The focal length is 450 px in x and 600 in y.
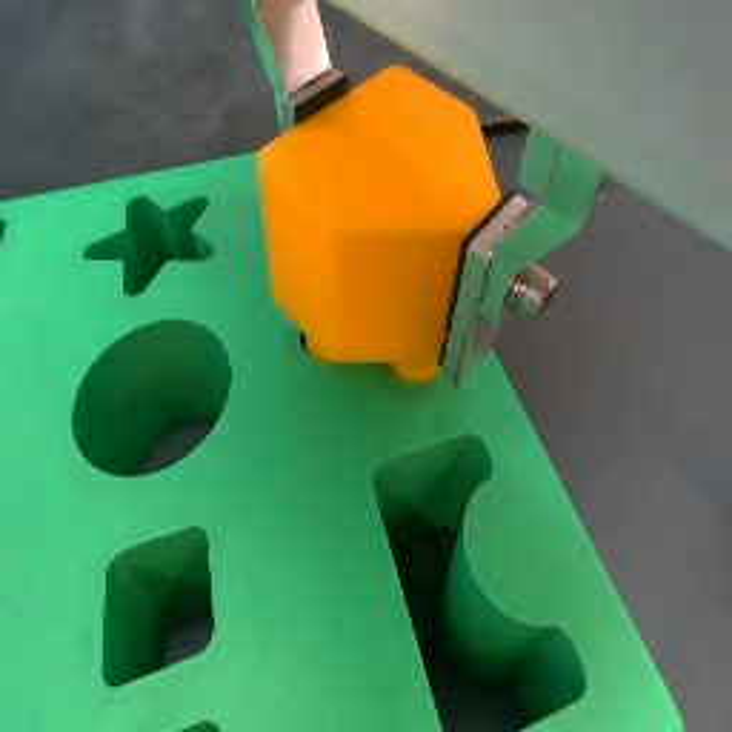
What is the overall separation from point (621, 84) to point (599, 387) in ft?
0.592

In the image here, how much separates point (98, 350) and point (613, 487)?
0.211 meters

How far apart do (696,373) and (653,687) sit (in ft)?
0.536

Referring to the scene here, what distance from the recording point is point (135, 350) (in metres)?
0.172

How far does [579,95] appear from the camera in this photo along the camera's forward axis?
0.219 feet

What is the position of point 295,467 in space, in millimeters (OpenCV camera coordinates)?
(-19, 23, 139)

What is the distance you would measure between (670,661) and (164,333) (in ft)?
0.675

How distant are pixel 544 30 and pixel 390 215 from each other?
5.1cm

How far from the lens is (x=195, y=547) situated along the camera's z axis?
0.135 m

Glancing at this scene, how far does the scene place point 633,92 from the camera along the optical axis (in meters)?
0.062

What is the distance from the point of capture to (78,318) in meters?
0.171

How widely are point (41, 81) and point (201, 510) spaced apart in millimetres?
265

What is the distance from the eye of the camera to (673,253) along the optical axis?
10.84 inches

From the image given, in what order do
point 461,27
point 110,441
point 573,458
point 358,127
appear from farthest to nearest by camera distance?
1. point 573,458
2. point 110,441
3. point 358,127
4. point 461,27

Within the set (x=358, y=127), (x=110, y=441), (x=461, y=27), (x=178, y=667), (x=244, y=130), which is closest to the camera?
(x=461, y=27)

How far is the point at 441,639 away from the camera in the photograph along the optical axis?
15.9 cm

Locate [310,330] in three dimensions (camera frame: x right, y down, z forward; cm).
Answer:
(-1.4, -0.9, 13.4)

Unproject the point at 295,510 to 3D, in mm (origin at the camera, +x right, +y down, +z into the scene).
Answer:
(-18, 31, 132)

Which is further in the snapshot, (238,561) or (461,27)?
(238,561)

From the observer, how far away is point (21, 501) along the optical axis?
0.132 metres

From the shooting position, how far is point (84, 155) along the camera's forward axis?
28.3 centimetres

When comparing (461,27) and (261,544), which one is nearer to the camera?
(461,27)

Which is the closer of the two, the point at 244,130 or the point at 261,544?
the point at 261,544
